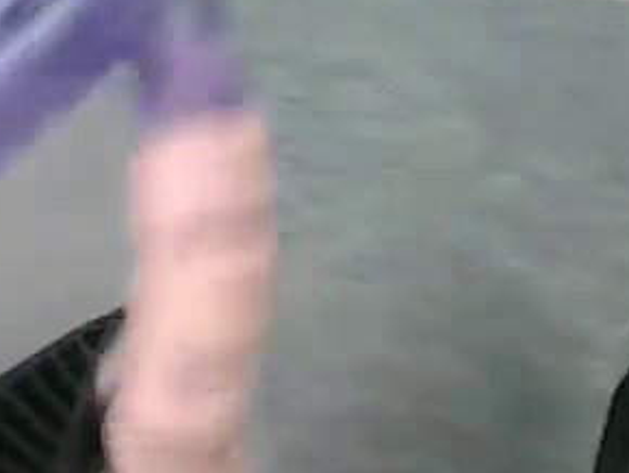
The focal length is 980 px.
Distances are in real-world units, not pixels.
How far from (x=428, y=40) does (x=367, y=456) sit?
18.1 centimetres

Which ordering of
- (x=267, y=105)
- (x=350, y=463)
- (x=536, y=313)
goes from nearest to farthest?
(x=350, y=463) < (x=536, y=313) < (x=267, y=105)

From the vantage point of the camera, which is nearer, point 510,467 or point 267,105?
point 510,467

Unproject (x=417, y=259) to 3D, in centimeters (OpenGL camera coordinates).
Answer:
(3.4, -0.7, -33.5)

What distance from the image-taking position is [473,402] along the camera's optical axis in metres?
0.306

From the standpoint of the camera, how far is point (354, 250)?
33.5 centimetres

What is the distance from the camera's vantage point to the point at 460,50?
0.396 metres

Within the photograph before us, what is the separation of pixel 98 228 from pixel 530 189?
0.153 m

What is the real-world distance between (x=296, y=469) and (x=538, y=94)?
0.180 m

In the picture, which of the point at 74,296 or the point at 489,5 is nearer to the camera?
the point at 74,296

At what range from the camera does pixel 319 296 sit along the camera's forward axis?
0.324 metres

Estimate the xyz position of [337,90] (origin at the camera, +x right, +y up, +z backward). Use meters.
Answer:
(0.009, 0.057, -0.379)

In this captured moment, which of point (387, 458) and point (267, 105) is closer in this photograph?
point (387, 458)

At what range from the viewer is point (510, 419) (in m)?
0.304

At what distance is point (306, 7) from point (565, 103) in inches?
4.37

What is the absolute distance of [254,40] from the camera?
39.3 centimetres

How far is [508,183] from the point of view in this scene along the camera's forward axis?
1.171 feet

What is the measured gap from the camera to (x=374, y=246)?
33.7 cm

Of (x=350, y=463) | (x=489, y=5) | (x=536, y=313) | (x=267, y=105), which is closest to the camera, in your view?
(x=350, y=463)

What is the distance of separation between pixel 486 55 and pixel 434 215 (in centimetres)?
8.7

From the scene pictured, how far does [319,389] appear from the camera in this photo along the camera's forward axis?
1.000ft

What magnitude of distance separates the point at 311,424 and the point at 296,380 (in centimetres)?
1.4

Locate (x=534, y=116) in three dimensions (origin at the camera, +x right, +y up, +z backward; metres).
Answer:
(0.083, 0.046, -0.377)
